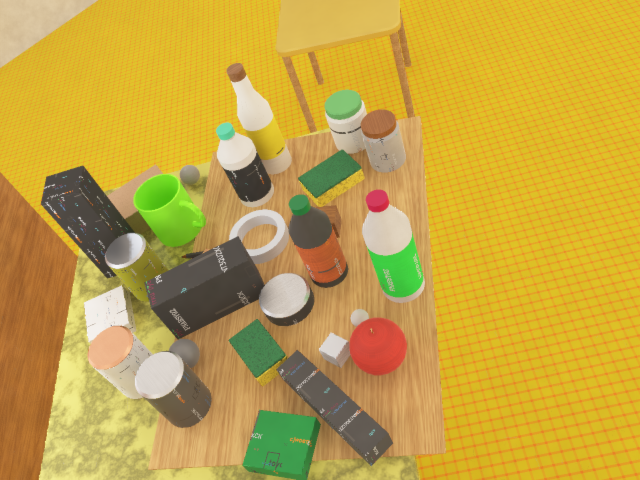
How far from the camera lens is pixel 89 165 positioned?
2.96 m

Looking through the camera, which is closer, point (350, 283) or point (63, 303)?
point (350, 283)

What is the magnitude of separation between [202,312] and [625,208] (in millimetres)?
1530

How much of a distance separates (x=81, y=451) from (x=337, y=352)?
0.43m

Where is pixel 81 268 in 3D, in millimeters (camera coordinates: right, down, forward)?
(-456, 55, 1271)

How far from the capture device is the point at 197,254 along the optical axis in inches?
47.03

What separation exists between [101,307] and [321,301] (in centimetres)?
39.2

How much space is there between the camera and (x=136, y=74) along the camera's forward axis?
10.899ft

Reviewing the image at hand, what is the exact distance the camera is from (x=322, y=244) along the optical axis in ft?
3.29

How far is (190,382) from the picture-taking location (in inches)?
37.17

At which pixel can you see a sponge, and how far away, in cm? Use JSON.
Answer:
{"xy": [331, 178], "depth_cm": 118.7}

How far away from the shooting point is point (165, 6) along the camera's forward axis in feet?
12.06

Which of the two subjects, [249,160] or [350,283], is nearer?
[350,283]

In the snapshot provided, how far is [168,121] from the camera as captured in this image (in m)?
3.00

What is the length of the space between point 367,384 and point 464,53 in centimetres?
210.0

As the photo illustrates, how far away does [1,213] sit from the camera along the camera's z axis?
4.307ft

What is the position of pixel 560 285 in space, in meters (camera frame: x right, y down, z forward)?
(0.712, 0.135, 1.966)

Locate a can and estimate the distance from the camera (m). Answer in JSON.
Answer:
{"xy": [134, 263], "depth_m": 1.092}

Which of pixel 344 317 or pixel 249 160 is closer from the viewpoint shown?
pixel 344 317
